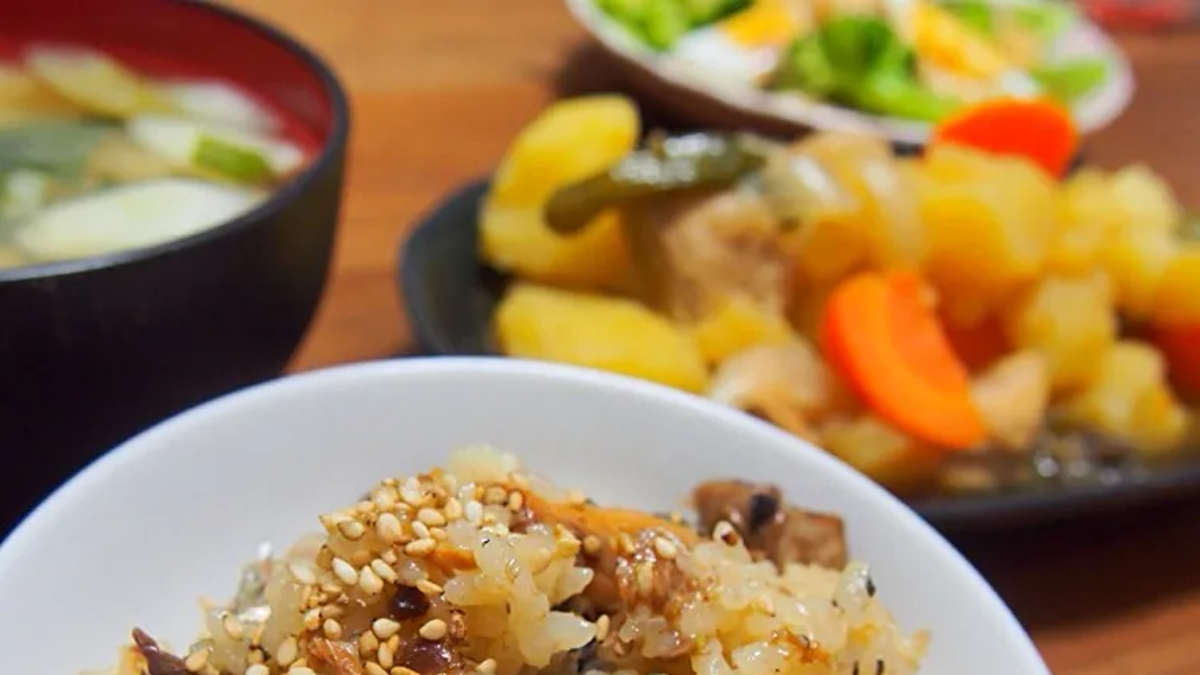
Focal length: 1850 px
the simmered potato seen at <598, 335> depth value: 300mm
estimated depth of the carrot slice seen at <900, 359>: 299mm
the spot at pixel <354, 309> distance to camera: 328mm
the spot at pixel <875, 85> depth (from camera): 399mm
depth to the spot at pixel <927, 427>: 294mm
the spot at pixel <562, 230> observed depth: 320mm
